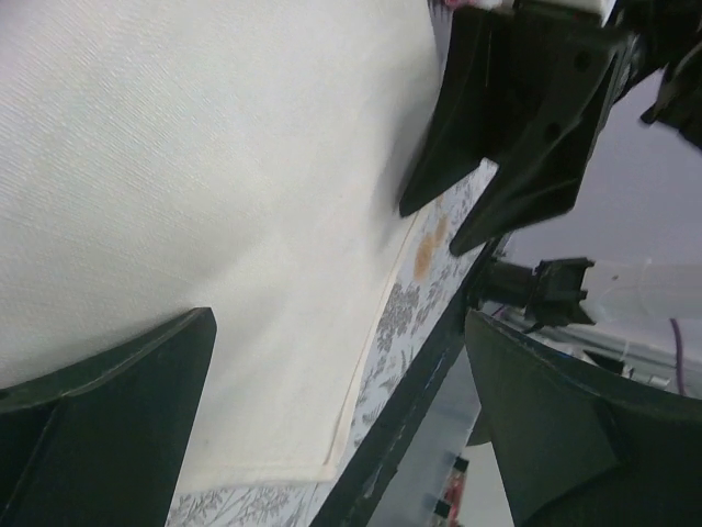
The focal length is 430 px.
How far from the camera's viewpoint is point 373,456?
1.254 ft

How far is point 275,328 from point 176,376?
79 millimetres

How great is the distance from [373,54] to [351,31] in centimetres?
2.3

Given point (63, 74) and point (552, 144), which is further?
point (552, 144)

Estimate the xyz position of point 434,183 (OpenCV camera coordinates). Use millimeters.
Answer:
(59, -53, 274)

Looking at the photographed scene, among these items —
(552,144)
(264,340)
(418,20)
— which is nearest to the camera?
(264,340)

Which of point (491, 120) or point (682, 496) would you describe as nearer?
point (682, 496)

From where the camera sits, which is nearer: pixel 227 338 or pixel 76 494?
pixel 76 494

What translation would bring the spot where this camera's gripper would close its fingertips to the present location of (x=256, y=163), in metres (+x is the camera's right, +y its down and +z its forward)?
(-0.031, -0.057, 0.011)

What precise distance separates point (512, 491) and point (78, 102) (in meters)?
0.146

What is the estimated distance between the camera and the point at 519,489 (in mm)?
105

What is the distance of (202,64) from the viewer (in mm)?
132

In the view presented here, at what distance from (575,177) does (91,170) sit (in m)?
0.232

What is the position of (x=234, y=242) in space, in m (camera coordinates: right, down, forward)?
(-0.040, -0.009, 0.159)

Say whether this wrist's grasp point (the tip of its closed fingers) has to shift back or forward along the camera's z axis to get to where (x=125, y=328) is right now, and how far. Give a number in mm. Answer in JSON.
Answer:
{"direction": "back", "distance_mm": 21}

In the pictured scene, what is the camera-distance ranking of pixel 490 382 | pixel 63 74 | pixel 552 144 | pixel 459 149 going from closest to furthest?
pixel 63 74, pixel 490 382, pixel 552 144, pixel 459 149

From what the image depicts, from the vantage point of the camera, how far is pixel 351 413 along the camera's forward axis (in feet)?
0.979

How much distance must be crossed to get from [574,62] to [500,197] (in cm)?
6.9

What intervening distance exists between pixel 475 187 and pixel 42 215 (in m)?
0.432

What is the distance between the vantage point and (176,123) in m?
0.129

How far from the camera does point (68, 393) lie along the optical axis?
7.5 centimetres

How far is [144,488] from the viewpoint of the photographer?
9.9cm

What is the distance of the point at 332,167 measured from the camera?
8.13 inches

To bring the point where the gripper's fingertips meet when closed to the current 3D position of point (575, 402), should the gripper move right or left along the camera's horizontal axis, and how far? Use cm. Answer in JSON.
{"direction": "right", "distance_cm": 4.5}

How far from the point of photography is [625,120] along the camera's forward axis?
2.214 feet

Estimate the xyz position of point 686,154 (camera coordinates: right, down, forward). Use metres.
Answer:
(0.531, -0.175, 0.656)

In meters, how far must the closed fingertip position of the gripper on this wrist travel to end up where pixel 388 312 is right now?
0.181
